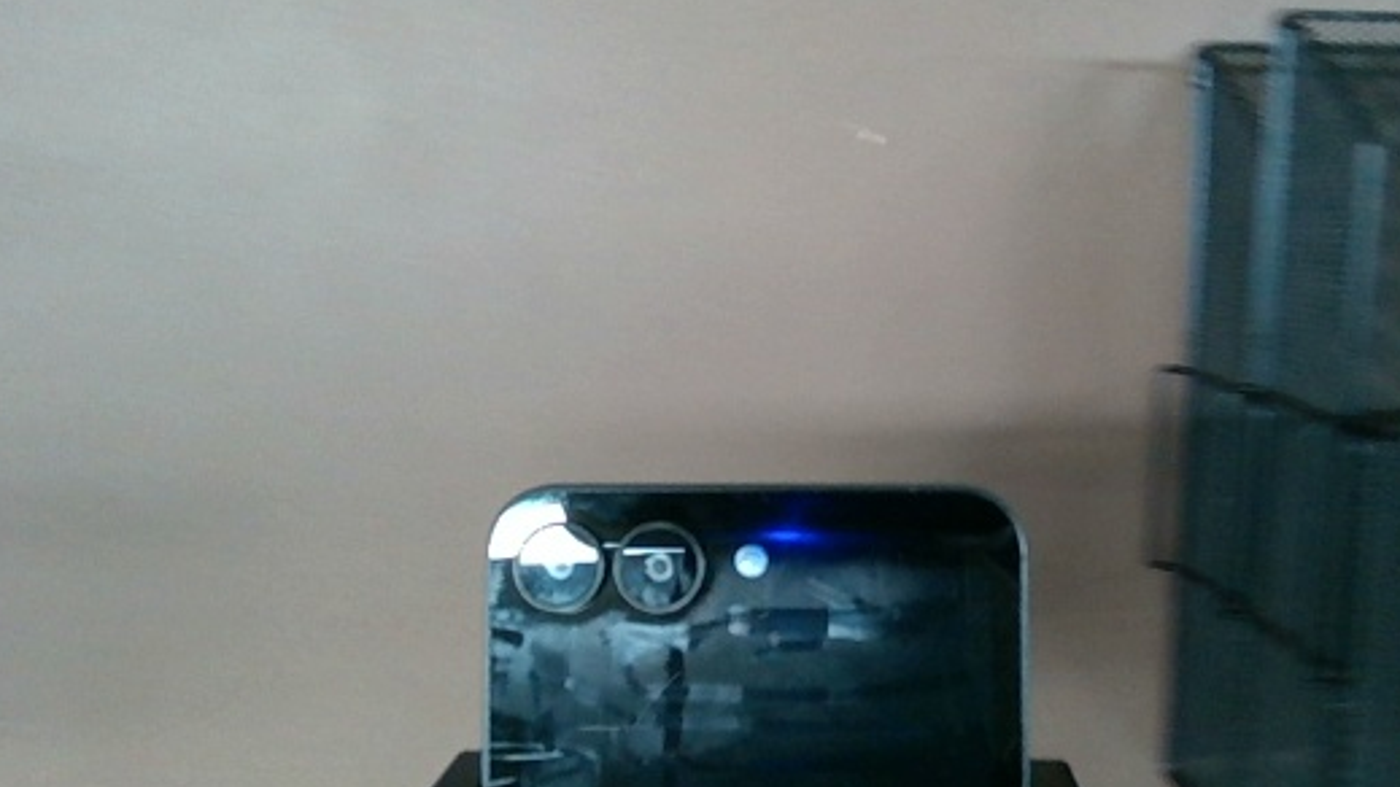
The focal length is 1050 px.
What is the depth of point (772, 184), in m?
0.42
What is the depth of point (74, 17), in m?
0.37
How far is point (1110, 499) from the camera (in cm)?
46.0
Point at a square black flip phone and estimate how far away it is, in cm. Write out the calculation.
Position in the image: (759, 766)
Opposite edges: (484, 772), (1026, 776)
Apparent size = √((1026 - 484)² + (776 - 772)²) = 542 px
Physical size ≈ 7.4 cm
Distance from the camera = focal length × physical size / apparent size = 1050 × 7.4 / 542 = 14.3 cm
